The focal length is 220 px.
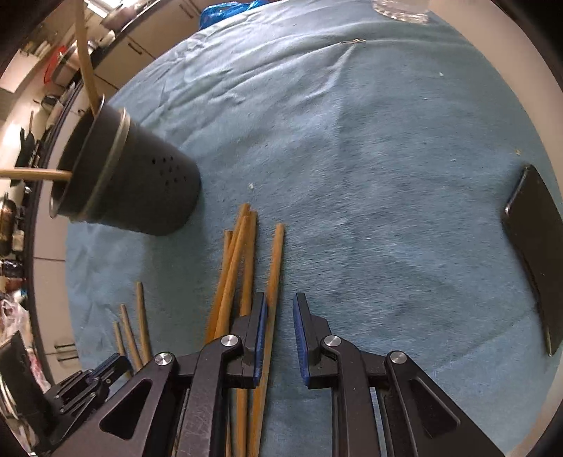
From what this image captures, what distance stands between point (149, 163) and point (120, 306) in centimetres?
16.7

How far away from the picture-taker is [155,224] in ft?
0.462

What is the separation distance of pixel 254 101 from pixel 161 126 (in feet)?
0.388

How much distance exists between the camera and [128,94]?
0.828 feet

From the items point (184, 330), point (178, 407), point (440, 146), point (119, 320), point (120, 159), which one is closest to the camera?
point (178, 407)

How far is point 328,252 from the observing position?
0.416 feet

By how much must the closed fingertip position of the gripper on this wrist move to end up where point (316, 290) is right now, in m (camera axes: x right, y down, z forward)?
(0.022, -0.008, -0.003)

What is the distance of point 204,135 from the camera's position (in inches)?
6.61

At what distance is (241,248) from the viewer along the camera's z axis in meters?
0.135

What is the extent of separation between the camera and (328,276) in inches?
4.92

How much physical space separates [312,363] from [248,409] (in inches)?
4.22

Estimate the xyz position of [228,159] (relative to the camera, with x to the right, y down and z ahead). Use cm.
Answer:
(-3.8, -6.5, 15.6)

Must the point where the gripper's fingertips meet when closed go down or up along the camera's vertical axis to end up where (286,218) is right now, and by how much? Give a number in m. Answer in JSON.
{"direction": "up", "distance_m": 0.052}

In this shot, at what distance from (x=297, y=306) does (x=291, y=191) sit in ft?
0.238

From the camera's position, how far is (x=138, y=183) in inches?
4.19

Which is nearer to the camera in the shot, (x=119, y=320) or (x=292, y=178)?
(x=292, y=178)

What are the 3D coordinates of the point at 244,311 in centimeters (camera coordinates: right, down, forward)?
(-2.1, 4.5, 13.3)

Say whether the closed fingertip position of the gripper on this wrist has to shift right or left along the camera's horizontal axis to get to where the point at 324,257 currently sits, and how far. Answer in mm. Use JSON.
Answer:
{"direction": "right", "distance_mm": 27}

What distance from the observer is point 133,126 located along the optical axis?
0.307 feet

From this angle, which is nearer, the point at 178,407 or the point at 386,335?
the point at 178,407

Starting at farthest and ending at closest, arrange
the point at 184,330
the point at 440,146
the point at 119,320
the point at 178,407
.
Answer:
the point at 119,320 → the point at 184,330 → the point at 440,146 → the point at 178,407

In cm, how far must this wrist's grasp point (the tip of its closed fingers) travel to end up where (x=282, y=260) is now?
2.6

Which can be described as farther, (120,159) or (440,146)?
(440,146)

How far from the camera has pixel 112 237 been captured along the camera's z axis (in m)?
0.198

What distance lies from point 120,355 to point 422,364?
0.246m

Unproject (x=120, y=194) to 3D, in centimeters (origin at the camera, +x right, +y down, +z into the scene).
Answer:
(-9.1, -2.8, 9.9)
